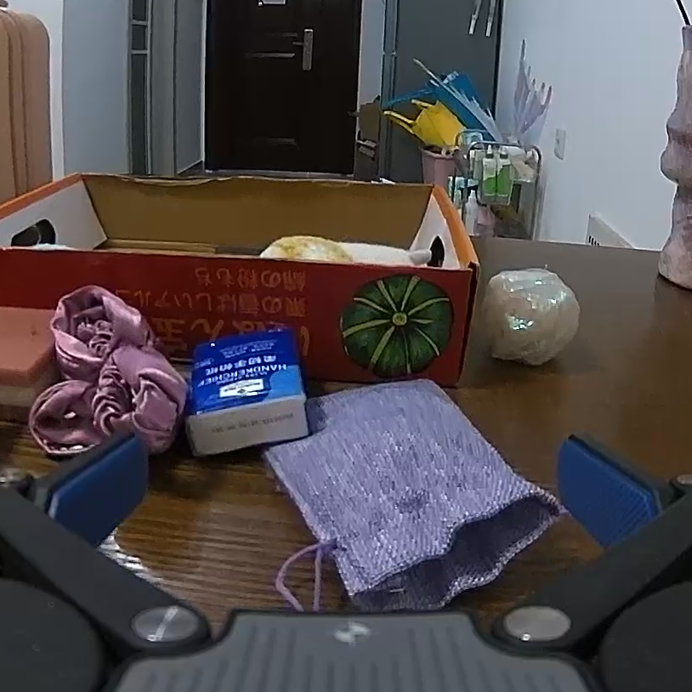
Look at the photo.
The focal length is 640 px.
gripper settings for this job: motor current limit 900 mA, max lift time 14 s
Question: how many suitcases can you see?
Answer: there's one suitcase.

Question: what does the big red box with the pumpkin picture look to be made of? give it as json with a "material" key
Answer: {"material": "cardboard"}

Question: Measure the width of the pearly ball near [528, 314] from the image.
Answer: 2.3 inches

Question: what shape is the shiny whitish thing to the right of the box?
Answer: round, like a ball

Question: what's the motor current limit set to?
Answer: 900 mA

